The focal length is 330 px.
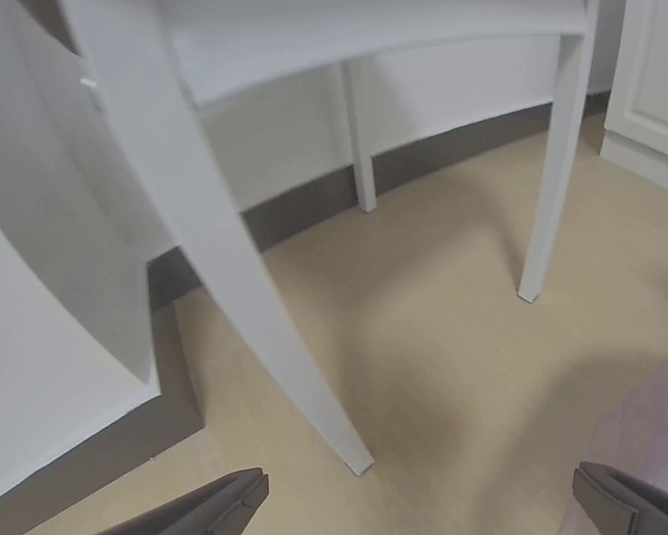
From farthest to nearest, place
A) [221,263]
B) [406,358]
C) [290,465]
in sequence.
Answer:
1. [406,358]
2. [290,465]
3. [221,263]

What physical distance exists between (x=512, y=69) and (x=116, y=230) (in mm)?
909

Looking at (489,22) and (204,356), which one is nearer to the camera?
(489,22)

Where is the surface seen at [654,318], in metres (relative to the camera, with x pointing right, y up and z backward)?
(0.466, -0.063, -0.344)

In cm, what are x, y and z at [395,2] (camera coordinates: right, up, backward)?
(2.0, 11.2, -12.1)

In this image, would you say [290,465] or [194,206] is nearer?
[194,206]

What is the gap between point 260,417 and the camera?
402 millimetres

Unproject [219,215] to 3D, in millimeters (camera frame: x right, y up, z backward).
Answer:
(-42, 19, -125)

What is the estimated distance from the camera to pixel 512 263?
0.493 metres

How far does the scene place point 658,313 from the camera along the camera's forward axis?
0.347 metres

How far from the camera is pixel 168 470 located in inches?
14.70

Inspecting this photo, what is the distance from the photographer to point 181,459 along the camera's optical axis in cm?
38.1

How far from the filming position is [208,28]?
0.095 m

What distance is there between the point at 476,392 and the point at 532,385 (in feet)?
0.235

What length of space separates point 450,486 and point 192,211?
33.6 centimetres

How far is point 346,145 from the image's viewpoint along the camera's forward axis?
0.634 meters

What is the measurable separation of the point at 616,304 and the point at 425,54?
1.908 feet

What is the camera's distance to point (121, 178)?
1.581 feet

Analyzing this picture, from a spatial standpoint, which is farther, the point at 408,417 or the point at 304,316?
the point at 304,316

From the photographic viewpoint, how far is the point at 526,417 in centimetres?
31.1

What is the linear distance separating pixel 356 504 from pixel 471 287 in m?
0.341

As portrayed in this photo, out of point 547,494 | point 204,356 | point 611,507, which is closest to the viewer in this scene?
point 611,507

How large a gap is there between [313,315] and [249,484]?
0.422 metres
